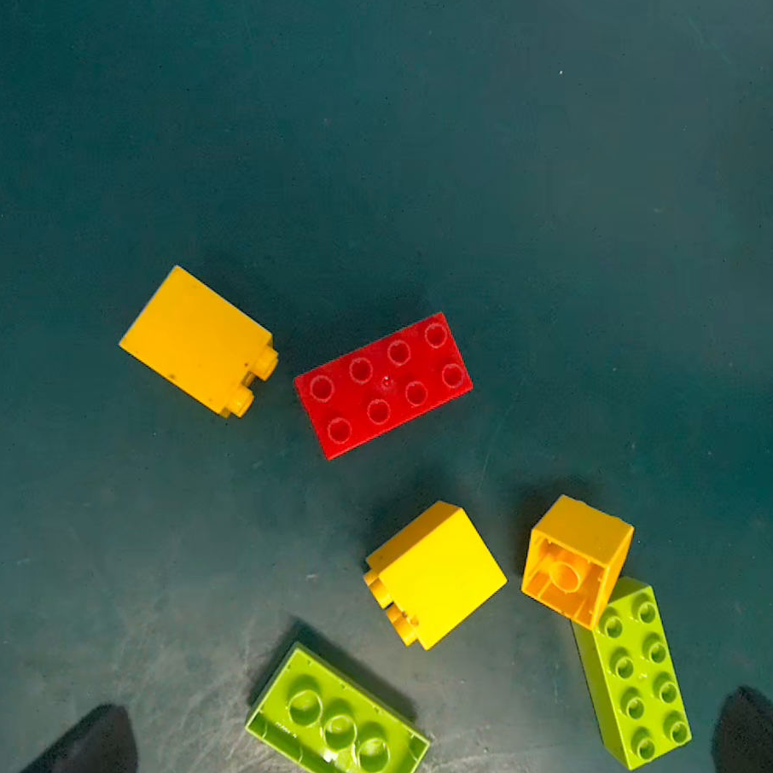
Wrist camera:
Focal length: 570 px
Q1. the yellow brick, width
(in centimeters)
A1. 4.2 centimeters

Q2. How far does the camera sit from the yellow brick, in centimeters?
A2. 19.4 centimeters

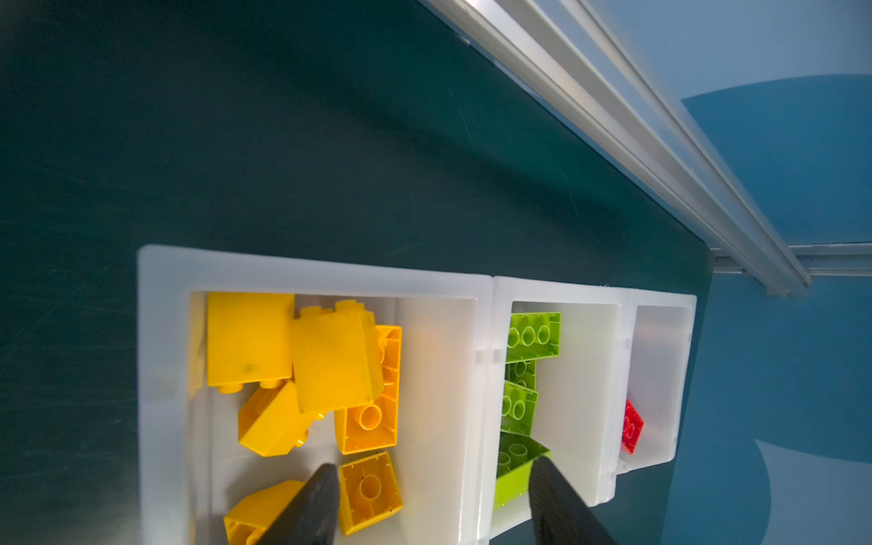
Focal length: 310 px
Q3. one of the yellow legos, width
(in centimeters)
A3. 4.0 centimeters

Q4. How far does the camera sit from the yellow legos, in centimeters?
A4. 13.8 centimeters

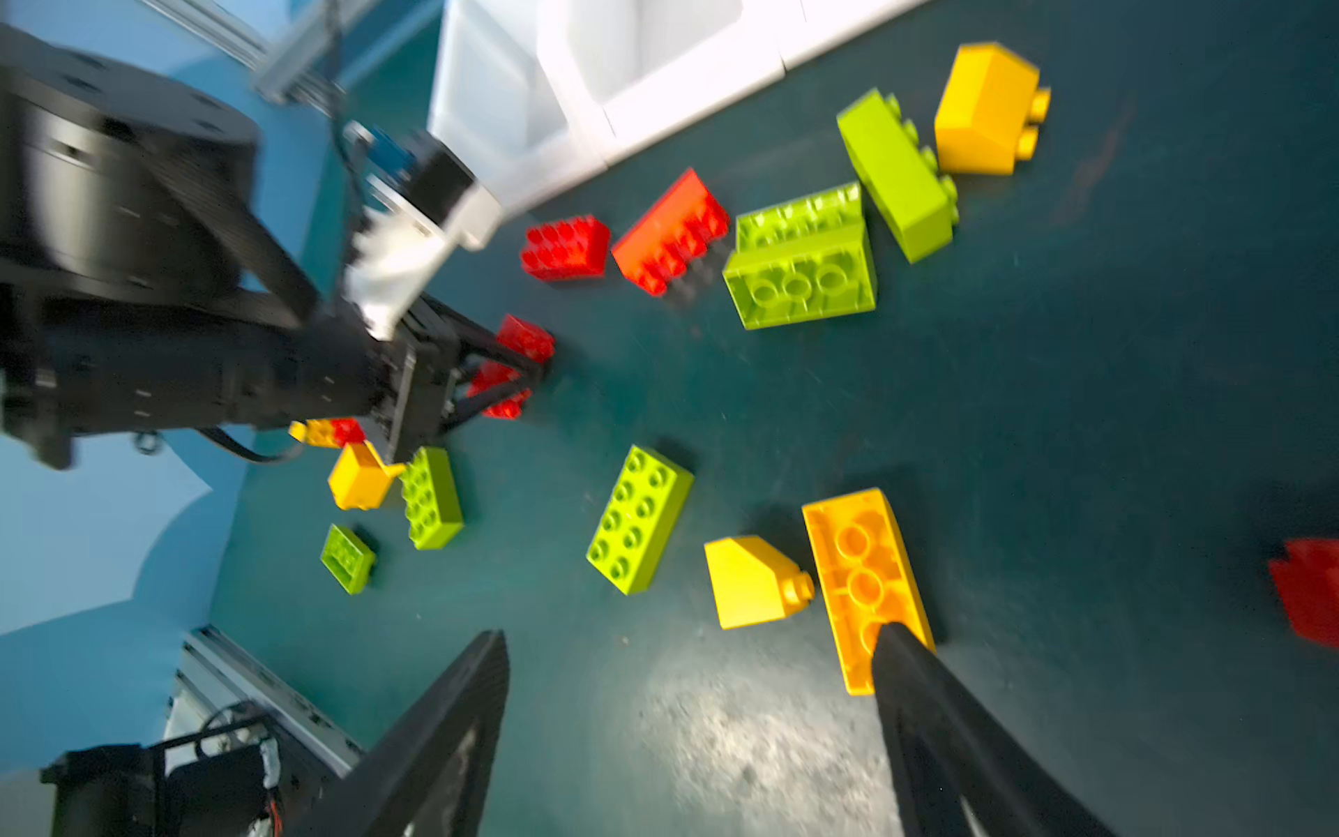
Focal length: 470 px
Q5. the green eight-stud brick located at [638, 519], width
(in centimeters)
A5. 3.7 centimeters

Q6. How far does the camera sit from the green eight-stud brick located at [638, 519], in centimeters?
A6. 24.4 centimeters

